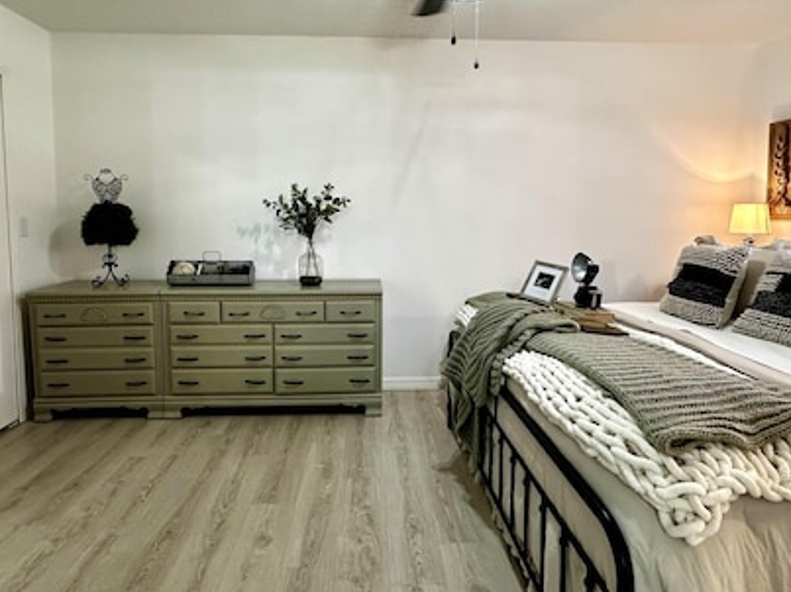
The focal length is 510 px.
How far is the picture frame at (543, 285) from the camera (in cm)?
289.5
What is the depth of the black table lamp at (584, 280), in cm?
272.2
